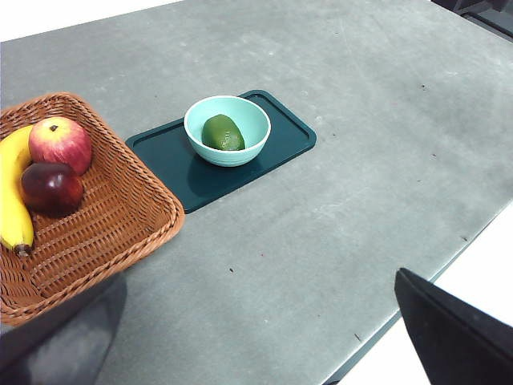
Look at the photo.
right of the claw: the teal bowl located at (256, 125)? no
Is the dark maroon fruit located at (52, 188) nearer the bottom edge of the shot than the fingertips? No.
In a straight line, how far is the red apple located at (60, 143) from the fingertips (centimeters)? 40.0 cm.
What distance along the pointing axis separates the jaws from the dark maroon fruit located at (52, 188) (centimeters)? About 27.4 cm along the axis.
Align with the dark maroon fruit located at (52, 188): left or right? My answer: left.
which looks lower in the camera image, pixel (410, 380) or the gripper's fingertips In the camera image, pixel (410, 380) appears lower than the gripper's fingertips.
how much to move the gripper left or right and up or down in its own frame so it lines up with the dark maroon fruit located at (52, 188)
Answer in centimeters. You'd move 23.2 cm left and 6.6 cm down.
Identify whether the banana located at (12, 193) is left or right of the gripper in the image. I'd say left.
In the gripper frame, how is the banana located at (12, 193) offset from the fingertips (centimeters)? It's 28.2 cm left, 7.4 cm down and 28.0 cm forward in the gripper's frame.
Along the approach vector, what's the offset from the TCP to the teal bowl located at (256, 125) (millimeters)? 433 mm along the approach axis.
